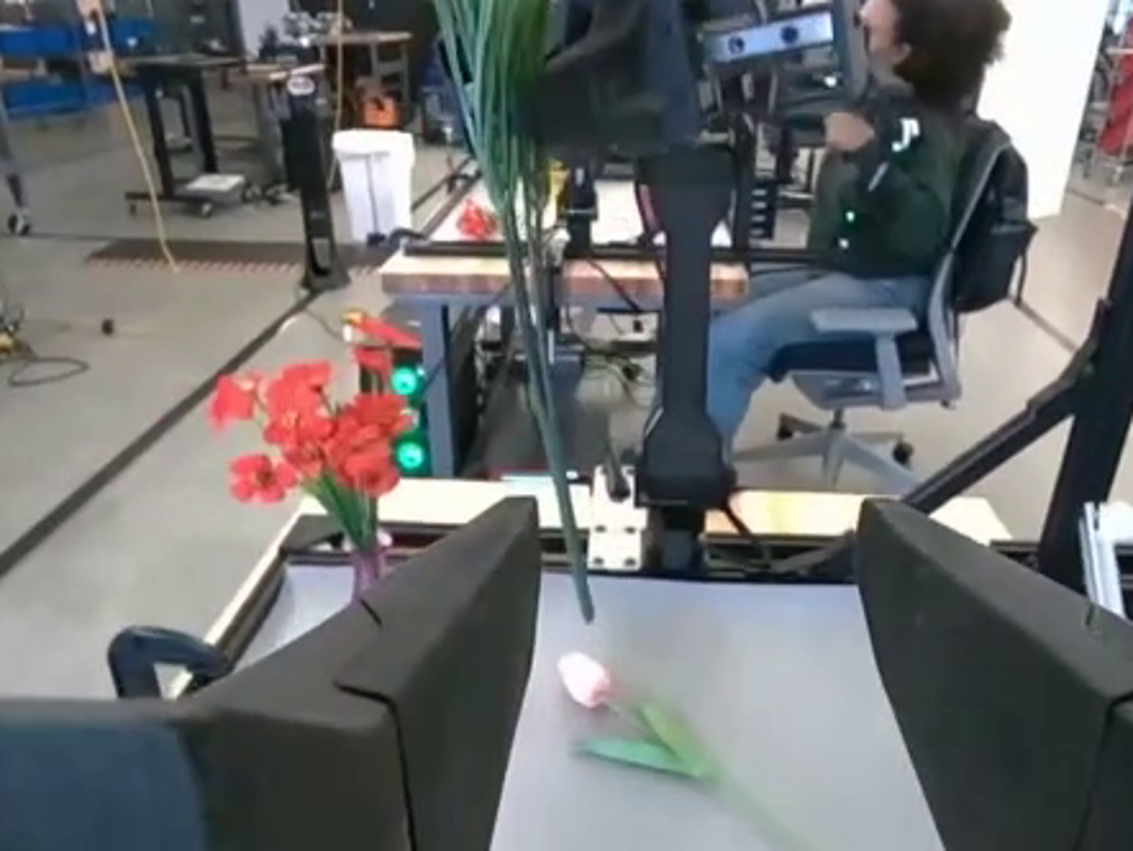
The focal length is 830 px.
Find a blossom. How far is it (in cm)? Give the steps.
Position in the image: (585, 675)
Edges: (562, 657), (606, 700)
Span in the image = sqrt((606 - 562)^2 + (700 - 657)^2) = 62 px
Physical span ≈ 5.0 cm
Distance from the camera = focal length * physical span / span in the image = 830 * 5.0 / 62 = 66.9 cm
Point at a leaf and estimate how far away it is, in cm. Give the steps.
Position in the image: (660, 718)
Edges: (647, 705), (710, 775)
Span in the image = sqrt((710 - 647)^2 + (775 - 705)^2) = 94 px
Physical span ≈ 7.1 cm
Distance from the camera = focal length * physical span / span in the image = 830 * 7.1 / 94 = 62.7 cm
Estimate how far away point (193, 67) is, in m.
5.290
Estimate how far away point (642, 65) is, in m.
0.283
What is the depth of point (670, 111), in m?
0.292
